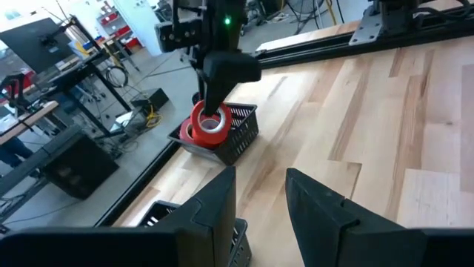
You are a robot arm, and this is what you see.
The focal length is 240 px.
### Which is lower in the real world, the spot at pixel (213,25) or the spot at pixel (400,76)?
spot at pixel (400,76)

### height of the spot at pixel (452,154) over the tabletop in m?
0.000

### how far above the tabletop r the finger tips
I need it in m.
0.168

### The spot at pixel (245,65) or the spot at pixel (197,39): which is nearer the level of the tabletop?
spot at pixel (245,65)

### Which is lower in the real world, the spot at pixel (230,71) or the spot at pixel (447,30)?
spot at pixel (447,30)

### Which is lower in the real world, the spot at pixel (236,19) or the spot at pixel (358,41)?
spot at pixel (358,41)

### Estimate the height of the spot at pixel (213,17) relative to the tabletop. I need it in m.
0.201

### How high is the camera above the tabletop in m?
0.246

